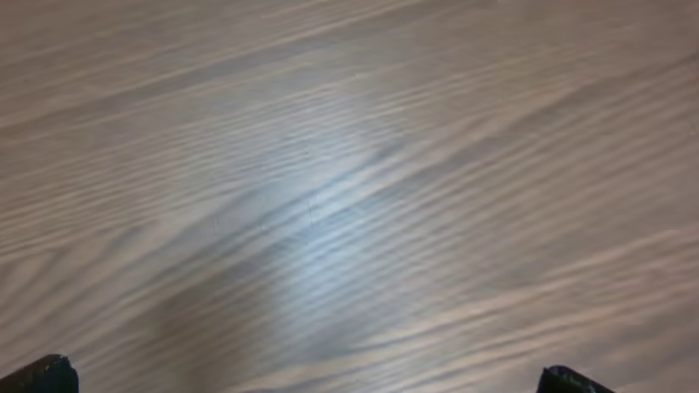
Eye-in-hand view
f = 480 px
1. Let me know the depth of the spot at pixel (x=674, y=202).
37.2 centimeters
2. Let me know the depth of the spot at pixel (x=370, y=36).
35.6 centimeters
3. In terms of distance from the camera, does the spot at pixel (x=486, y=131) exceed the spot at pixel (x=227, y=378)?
yes
